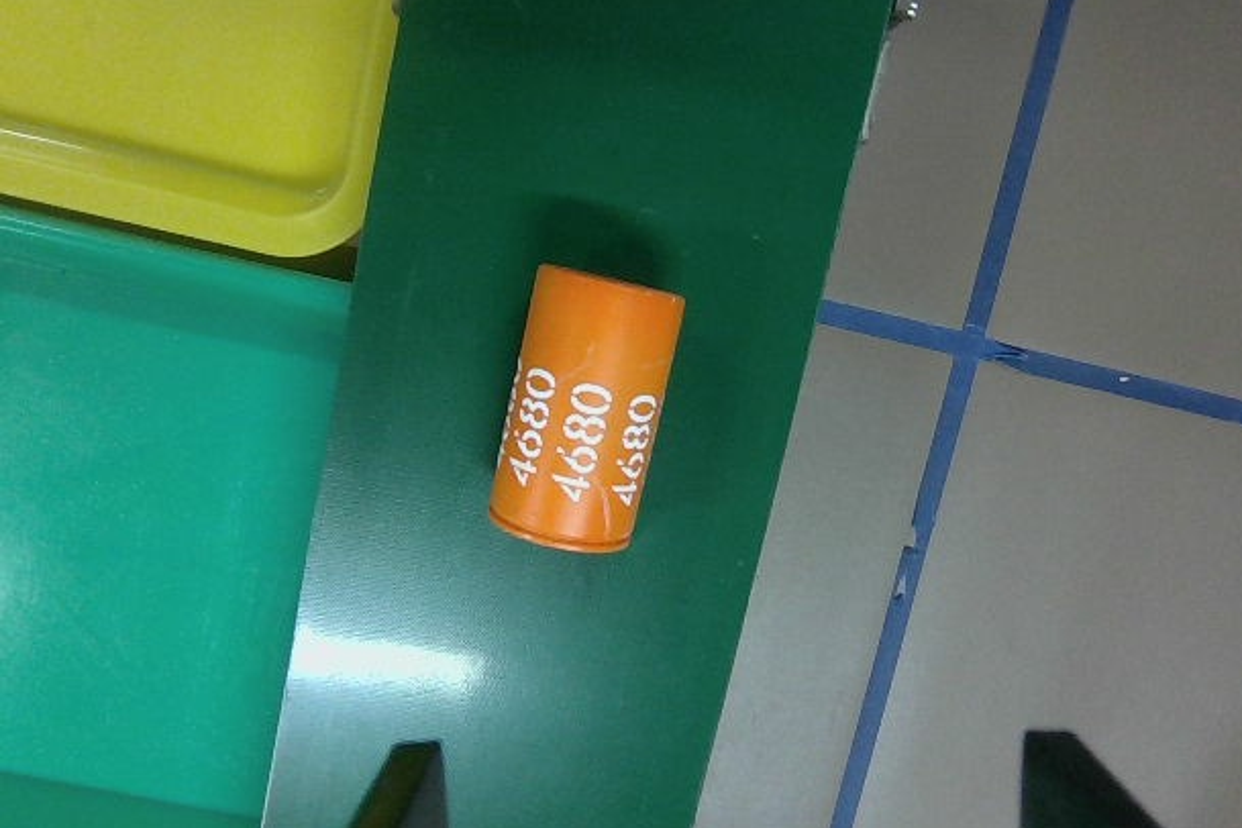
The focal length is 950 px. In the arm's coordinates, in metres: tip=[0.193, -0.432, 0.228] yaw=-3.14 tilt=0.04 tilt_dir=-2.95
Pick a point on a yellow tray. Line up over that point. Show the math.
Yellow tray: at (196, 70)
Where the gripper would land: (673, 538)
Gap right in the picture ≈ -0.173 m
Gap up in the picture ≈ 0.171 m
Picture right, in the arm's axes = (cos(yaw), sin(yaw)) = (cos(-3.14), sin(-3.14)) = (-1.000, -0.002)
Picture up, in the arm's axes = (-sin(yaw), cos(yaw)) = (0.002, -1.000)
Move = gap right × picture right + gap up × picture up = -0.173 × (-1.000, -0.002) + 0.171 × (0.002, -1.000) = (0.173, -0.171) m
Goal = tip + move = (0.193, -0.432) + (0.173, -0.171) = (0.366, -0.603) m
Distance to move = √(0.173² + (-0.171)²) = 0.243 m
Lined up before moving (within 0.02 m)? 0.243 ≥ 0.02, so no
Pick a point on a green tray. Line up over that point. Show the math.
Green tray: at (170, 374)
Where the gripper would land: (673, 538)
Gap right in the picture ≈ -0.192 m
Gap up in the picture ≈ 0.057 m
Picture right, in the arm's axes = (cos(yaw), sin(yaw)) = (cos(-3.14), sin(-3.14)) = (-1.000, -0.002)
Picture up, in the arm's axes = (-sin(yaw), cos(yaw)) = (0.002, -1.000)
Move = gap right × picture right + gap up × picture up = -0.192 × (-1.000, -0.002) + 0.057 × (0.002, -1.000) = (0.192, -0.057) m
Goal = tip + move = (0.193, -0.432) + (0.192, -0.057) = (0.385, -0.489) m
Distance to move = √(0.192² + (-0.057)²) = 0.200 m
Lined up before moving (within 0.02 m)? 0.200 ≥ 0.02, so no
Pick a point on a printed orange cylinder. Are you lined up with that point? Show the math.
Printed orange cylinder: at (600, 339)
Where the gripper would land: (673, 538)
Gap right in the picture ≈ -0.022 m
Gap up in the picture ≈ 0.069 m
Picture right, in the arm's axes = (cos(yaw), sin(yaw)) = (cos(-3.14), sin(-3.14)) = (-1.000, -0.002)
Picture up, in the arm's axes = (-sin(yaw), cos(yaw)) = (0.002, -1.000)
Move = gap right × picture right + gap up × picture up = -0.022 × (-1.000, -0.002) + 0.069 × (0.002, -1.000) = (0.022, -0.069) m
Goal = tip + move = (0.193, -0.432) + (0.022, -0.069) = (0.215, -0.501) m
Distance to move = √(0.022² + (-0.069)²) = 0.072 m
Lined up (within 0.02 m)? 0.072 ≥ 0.02, so no
